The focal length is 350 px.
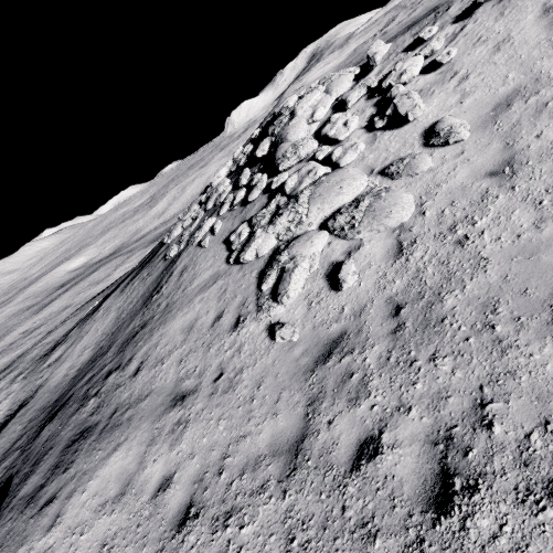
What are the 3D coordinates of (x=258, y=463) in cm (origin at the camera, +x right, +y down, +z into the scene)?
(-28, 294, 535)

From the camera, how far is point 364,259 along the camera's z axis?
23.2 ft

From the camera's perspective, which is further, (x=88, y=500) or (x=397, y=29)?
(x=397, y=29)

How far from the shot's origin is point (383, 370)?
5.14 metres

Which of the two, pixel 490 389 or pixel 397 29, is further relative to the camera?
pixel 397 29

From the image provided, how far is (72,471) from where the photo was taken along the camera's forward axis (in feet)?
28.1

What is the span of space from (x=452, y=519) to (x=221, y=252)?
10110 mm

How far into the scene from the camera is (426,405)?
4.36m

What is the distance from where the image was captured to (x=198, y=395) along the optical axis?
25.4 feet

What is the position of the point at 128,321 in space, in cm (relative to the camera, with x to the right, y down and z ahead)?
(-638, 199, 1519)

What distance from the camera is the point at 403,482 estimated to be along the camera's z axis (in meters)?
3.89

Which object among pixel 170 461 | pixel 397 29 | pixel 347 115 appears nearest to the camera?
pixel 170 461

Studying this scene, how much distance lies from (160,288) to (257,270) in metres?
6.48

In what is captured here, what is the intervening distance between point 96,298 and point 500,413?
4410cm

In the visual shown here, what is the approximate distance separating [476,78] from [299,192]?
4.69m

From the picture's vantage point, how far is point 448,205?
21.5ft

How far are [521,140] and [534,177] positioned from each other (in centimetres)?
105

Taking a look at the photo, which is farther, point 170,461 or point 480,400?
point 170,461

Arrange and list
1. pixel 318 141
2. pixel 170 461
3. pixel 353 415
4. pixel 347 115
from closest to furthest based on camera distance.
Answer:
pixel 353 415, pixel 170 461, pixel 347 115, pixel 318 141

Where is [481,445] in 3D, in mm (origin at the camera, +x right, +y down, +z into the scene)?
(2216, 1826, 3673)

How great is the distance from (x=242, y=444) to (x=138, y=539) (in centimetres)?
244

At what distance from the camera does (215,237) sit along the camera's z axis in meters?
13.4

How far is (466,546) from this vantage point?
10.4 ft
